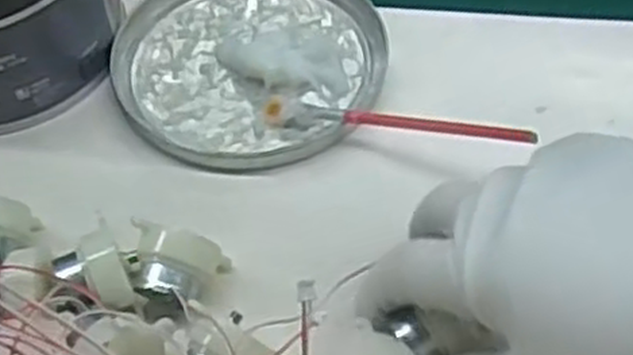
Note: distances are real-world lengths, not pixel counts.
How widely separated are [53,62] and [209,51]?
7.6 centimetres

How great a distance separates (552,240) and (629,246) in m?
0.022

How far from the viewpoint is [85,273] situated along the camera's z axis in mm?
339

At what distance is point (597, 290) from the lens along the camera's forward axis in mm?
269

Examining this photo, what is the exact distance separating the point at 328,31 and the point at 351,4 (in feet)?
0.059

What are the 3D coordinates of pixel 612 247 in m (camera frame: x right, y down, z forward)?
(0.086, 0.020, 0.269)

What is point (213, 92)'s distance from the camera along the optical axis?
433 mm

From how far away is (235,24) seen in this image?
18.14 inches

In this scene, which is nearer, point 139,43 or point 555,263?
point 555,263

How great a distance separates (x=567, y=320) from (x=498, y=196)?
0.151ft

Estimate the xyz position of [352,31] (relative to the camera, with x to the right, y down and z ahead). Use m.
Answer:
(0.018, -0.072, 0.450)

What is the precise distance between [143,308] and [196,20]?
0.549ft

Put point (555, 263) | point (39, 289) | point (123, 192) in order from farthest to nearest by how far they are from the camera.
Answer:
point (123, 192), point (39, 289), point (555, 263)

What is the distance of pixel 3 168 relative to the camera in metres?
0.400

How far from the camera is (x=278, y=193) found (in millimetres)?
399

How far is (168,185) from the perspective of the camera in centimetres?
40.3

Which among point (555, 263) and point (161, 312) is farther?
point (161, 312)

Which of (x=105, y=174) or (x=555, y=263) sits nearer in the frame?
(x=555, y=263)

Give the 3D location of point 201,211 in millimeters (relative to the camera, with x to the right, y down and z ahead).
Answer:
(-50, 15, 394)

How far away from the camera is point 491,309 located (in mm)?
284

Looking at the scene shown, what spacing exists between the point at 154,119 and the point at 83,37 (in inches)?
2.00

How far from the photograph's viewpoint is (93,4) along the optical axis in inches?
16.43

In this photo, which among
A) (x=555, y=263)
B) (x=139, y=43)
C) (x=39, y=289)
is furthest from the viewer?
(x=139, y=43)
